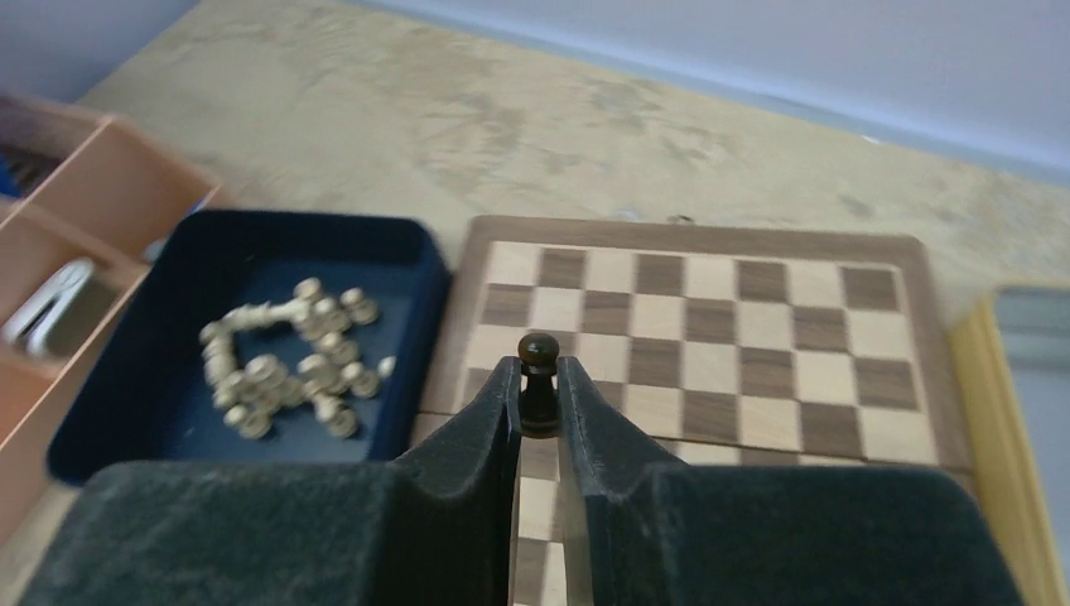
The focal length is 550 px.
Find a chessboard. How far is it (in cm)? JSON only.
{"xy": [752, 337], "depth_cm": 31.4}
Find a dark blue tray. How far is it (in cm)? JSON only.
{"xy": [239, 255], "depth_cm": 41.0}
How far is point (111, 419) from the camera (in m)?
0.32
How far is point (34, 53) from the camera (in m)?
0.52
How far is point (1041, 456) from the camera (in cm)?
28.8
